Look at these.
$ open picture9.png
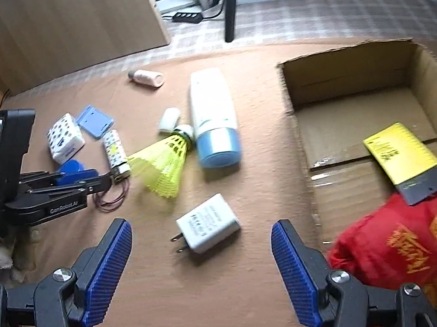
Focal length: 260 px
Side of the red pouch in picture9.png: right.
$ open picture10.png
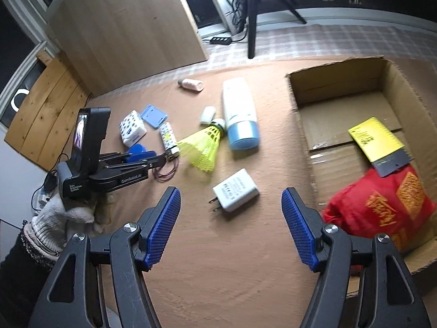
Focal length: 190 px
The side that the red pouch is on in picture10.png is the right.
